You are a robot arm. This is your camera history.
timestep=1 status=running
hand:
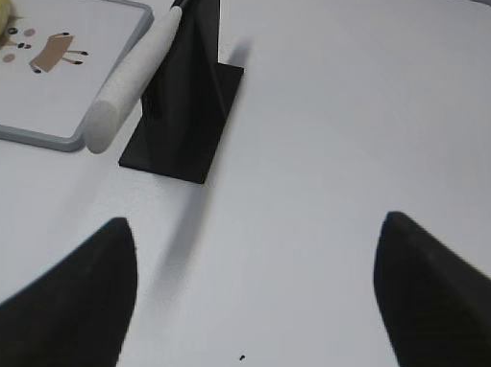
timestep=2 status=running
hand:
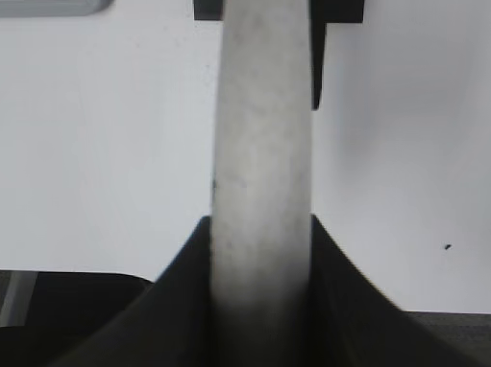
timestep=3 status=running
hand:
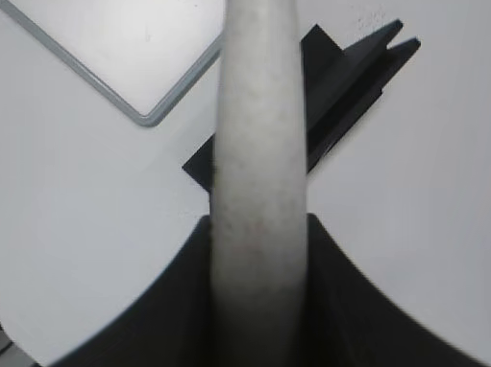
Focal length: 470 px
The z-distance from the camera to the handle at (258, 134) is 91 mm.
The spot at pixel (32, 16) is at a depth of 352 mm.
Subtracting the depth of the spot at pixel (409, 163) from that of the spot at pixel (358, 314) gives -312 mm.
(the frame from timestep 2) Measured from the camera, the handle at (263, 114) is 90 mm away.
